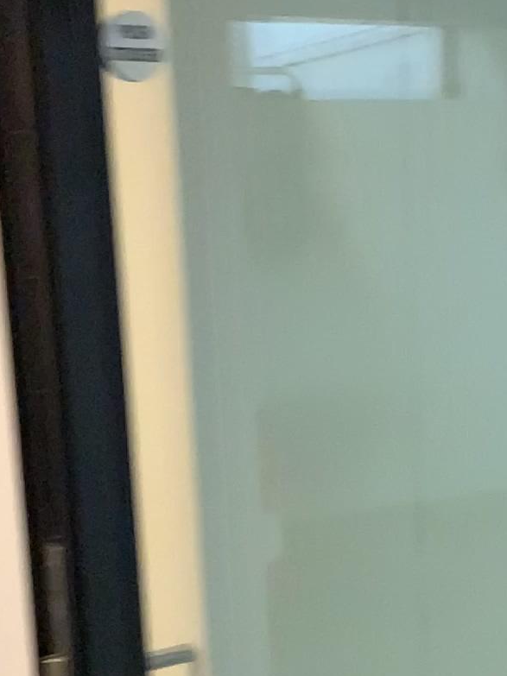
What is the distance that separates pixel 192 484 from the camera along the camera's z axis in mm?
1367

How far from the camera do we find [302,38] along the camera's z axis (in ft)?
4.72

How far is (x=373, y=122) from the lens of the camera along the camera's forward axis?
149cm

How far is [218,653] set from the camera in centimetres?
142

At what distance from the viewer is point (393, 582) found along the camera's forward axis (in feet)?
5.04

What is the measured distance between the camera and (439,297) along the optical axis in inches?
60.9

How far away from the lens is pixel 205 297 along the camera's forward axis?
1.38 metres

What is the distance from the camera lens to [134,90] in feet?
4.59

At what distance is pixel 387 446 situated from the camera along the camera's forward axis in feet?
5.00
